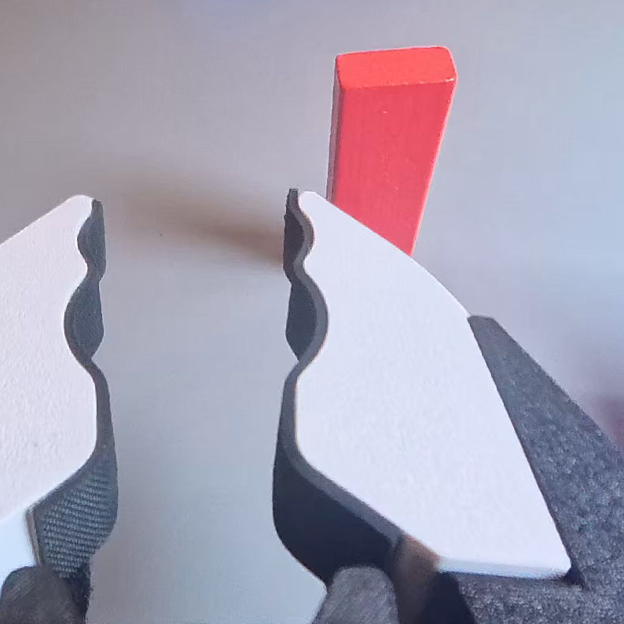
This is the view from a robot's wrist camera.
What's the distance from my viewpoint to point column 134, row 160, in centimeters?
27.0
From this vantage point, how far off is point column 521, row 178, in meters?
0.270
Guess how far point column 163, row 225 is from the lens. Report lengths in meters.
0.252
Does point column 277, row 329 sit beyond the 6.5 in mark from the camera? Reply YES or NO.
YES
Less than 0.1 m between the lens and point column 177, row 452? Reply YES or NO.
NO
